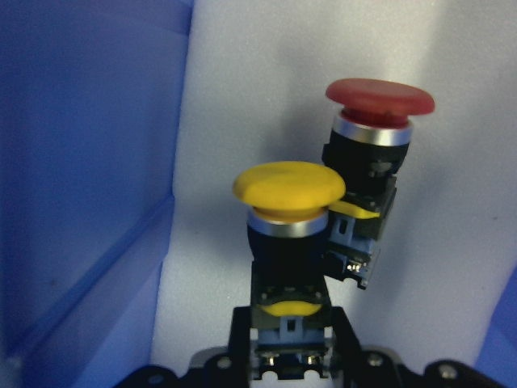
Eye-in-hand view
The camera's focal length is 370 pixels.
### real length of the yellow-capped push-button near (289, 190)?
about 0.040 m

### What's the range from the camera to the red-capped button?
about 0.132 m

